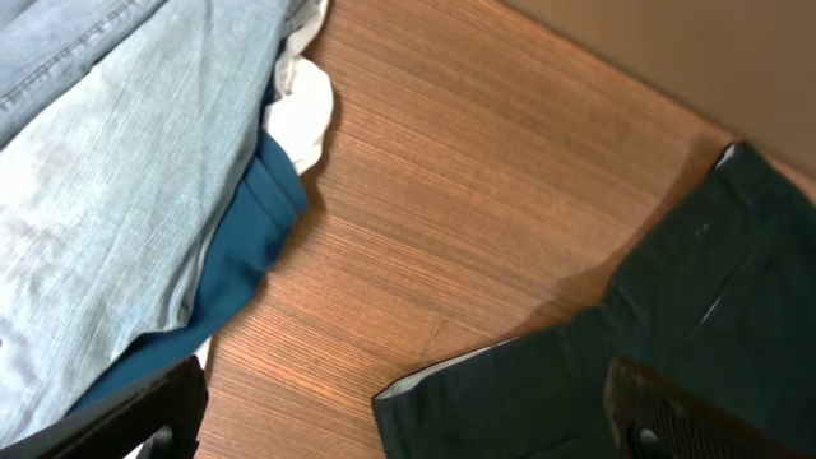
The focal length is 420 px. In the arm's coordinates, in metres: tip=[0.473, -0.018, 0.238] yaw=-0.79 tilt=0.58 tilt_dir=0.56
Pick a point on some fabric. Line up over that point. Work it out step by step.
Fabric: pixel (60, 33)
Where the gripper would land: (362, 304)
Offset right in the image ≈ -0.220 m
Offset up in the image ≈ 0.191 m
Image right, in the arm's axes = (cos(yaw), sin(yaw)) = (cos(-0.79), sin(-0.79)) = (0.704, -0.710)
Image up, in the arm's axes = (-sin(yaw), cos(yaw)) = (0.710, 0.704)
Move = offset right * image right + offset up * image up = -0.220 * (0.704, -0.710) + 0.191 * (0.710, 0.704) = (-0.019, 0.291) m
Target = tip + move = (0.473, -0.018) + (-0.019, 0.291) = (0.454, 0.273) m
Length of the move = sqrt((-0.019)^2 + 0.291^2) = 0.292 m
Already lined up (within 0.02 m)? 0.292 >= 0.02, so no
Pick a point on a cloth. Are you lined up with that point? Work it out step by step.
Cloth: pixel (706, 311)
Where the gripper would land: (362, 304)
Offset right in the image ≈ 0.320 m
Offset up in the image ≈ -0.008 m
Image right, in the arm's axes = (cos(yaw), sin(yaw)) = (cos(-0.79), sin(-0.79)) = (0.704, -0.710)
Image up, in the arm's axes = (-sin(yaw), cos(yaw)) = (0.710, 0.704)
Move = offset right * image right + offset up * image up = 0.320 * (0.704, -0.710) + (-0.008) * (0.710, 0.704) = (0.220, -0.233) m
Target = tip + move = (0.473, -0.018) + (0.220, -0.233) = (0.693, -0.251) m
Length of the move = sqrt(0.220^2 + (-0.233)^2) = 0.320 m
Lined up (within 0.02 m)? 0.320 >= 0.02, so no
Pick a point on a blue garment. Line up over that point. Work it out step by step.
Blue garment: pixel (270, 202)
Where the gripper would land: (362, 304)
Offset right in the image ≈ -0.069 m
Offset up in the image ≈ 0.074 m
Image right, in the arm's axes = (cos(yaw), sin(yaw)) = (cos(-0.79), sin(-0.79)) = (0.704, -0.710)
Image up, in the arm's axes = (-sin(yaw), cos(yaw)) = (0.710, 0.704)
Move = offset right * image right + offset up * image up = -0.069 * (0.704, -0.710) + 0.074 * (0.710, 0.704) = (0.004, 0.101) m
Target = tip + move = (0.473, -0.018) + (0.004, 0.101) = (0.477, 0.083) m
Length of the move = sqrt(0.004^2 + 0.101^2) = 0.101 m
Already lined up (within 0.02 m)? 0.101 >= 0.02, so no
